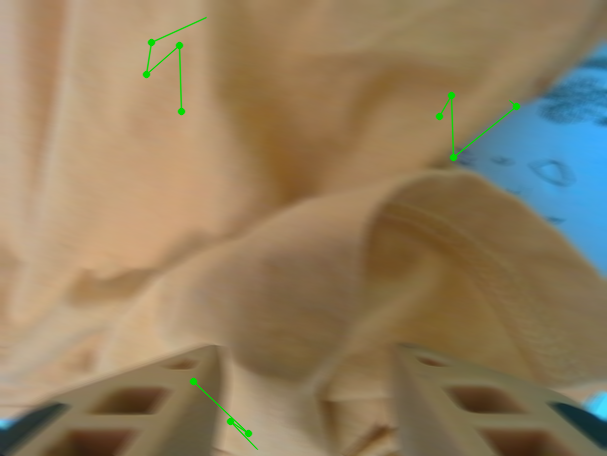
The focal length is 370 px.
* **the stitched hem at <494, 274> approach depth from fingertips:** 0.010 m
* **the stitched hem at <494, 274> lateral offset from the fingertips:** Right by 0.047 m
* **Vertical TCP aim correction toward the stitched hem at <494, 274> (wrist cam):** Up
